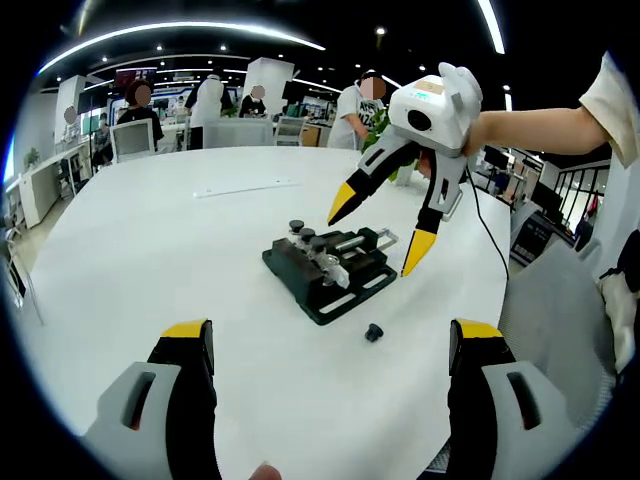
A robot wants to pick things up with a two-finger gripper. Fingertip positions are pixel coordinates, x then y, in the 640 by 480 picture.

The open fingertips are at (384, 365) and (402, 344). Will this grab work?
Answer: No

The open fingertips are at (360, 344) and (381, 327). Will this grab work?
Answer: Yes

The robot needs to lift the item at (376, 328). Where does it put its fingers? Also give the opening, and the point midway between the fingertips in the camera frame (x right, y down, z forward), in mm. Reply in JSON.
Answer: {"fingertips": [[362, 325], [383, 343]], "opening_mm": 32, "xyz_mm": [48, 111, 204]}

